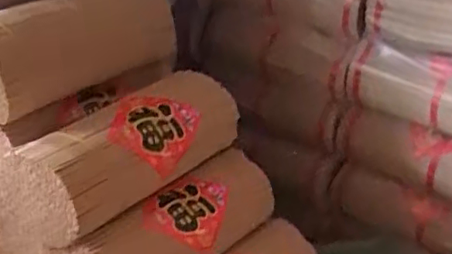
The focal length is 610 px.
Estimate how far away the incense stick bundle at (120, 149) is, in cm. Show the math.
Endpoints: (17, 214), (225, 90)
Actual size ≈ 33.6 cm
Apparent size = √((225 − 17)² + (214 − 90)²) = 242 px
Distance = focal length × actual size / apparent size = 610 × 33.6 / 242 = 84.7 cm
